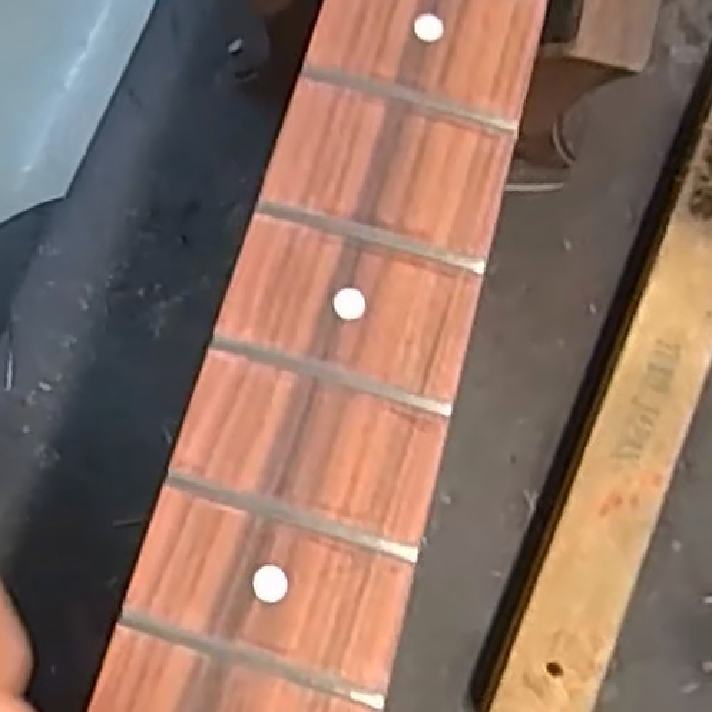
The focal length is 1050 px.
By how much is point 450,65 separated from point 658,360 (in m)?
0.10

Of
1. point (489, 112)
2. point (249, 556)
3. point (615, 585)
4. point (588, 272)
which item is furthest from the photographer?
point (588, 272)

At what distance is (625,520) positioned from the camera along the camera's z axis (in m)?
0.26

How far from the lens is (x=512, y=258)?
11.06 inches

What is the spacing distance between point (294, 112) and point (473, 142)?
1.44 inches

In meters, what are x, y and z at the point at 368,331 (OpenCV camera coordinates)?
(0.002, -0.005, 0.204)

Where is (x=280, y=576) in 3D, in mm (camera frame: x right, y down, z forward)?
(-14, 39, 195)

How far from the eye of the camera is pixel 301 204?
208 millimetres

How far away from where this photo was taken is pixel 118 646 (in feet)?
0.63

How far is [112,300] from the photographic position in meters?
0.27

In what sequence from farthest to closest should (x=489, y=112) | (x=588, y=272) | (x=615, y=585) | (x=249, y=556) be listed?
1. (x=588, y=272)
2. (x=615, y=585)
3. (x=489, y=112)
4. (x=249, y=556)

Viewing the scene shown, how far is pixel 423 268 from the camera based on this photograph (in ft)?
0.68

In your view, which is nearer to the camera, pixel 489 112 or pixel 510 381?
pixel 489 112

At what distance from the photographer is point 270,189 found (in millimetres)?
208

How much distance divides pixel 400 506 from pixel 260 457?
27 millimetres

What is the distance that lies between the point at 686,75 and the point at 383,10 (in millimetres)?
117

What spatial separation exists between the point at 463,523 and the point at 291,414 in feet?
0.26

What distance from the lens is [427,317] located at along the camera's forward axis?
0.21 metres

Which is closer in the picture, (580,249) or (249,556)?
(249,556)

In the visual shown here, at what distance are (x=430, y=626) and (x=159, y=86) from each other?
0.16 metres

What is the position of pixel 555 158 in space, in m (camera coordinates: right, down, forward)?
(0.052, -0.053, 0.284)

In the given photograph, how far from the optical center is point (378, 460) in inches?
7.90
